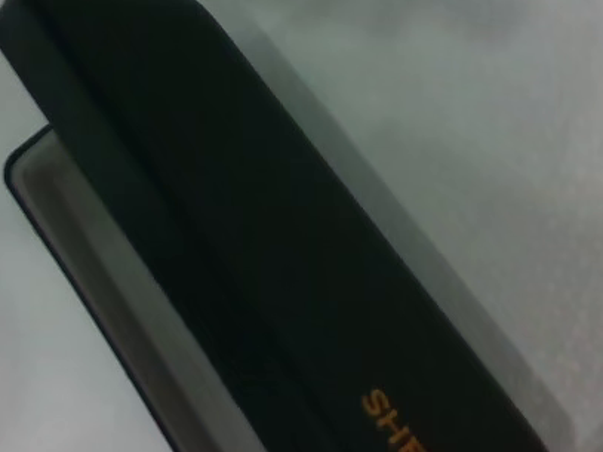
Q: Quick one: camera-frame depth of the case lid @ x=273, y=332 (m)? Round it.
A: About 0.18 m
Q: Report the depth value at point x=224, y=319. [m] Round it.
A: About 0.18 m
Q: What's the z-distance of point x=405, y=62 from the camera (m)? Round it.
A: About 0.26 m
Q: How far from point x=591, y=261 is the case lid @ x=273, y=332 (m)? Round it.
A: About 0.10 m
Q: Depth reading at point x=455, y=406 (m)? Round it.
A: About 0.20 m
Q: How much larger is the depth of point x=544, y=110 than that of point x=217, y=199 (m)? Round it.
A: About 0.05 m
